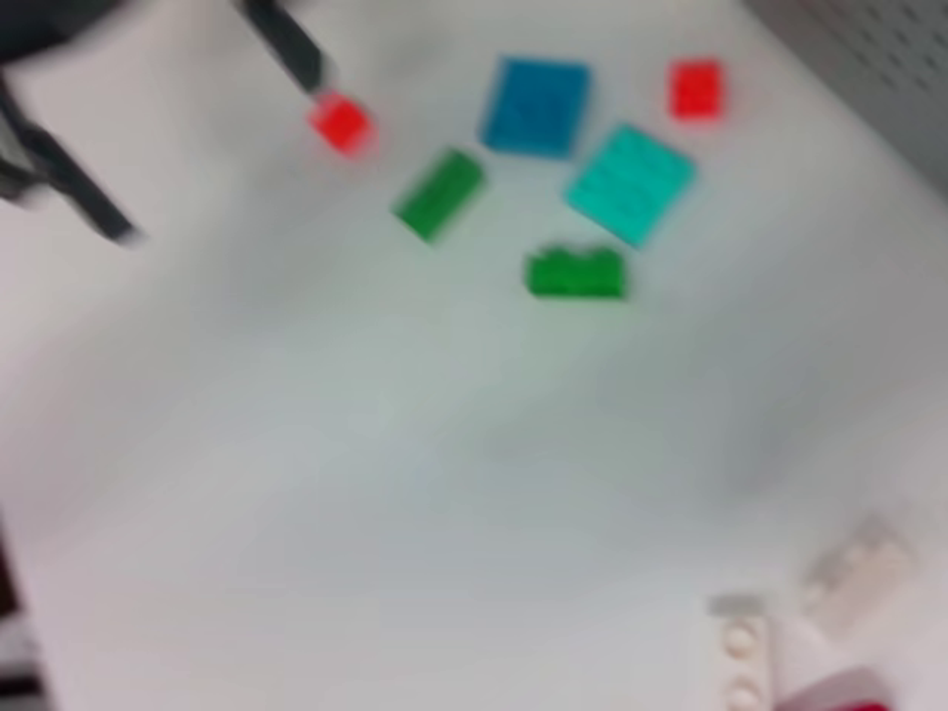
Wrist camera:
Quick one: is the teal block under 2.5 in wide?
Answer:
yes
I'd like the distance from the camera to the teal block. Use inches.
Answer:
11.4 in
